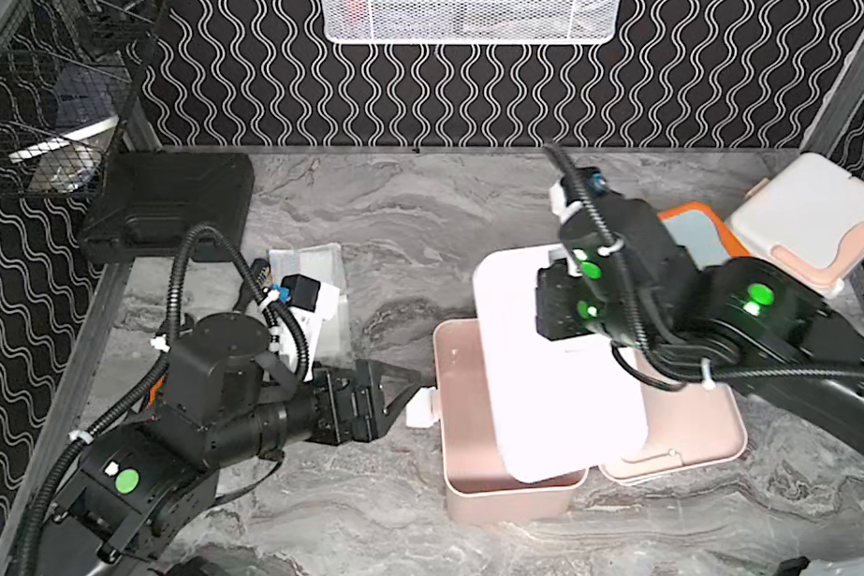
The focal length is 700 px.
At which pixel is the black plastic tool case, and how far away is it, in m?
(201, 202), 1.093 m
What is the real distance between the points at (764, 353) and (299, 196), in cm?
86.5
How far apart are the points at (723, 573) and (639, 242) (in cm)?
55.0
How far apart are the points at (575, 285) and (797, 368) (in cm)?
20.1
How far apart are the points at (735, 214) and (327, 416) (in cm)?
64.0
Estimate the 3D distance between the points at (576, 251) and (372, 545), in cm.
51.8
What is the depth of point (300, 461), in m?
0.89
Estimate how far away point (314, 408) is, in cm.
59.5
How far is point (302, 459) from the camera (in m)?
0.89
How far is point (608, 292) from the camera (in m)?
0.51
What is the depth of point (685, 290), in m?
0.50
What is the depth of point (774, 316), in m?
0.46
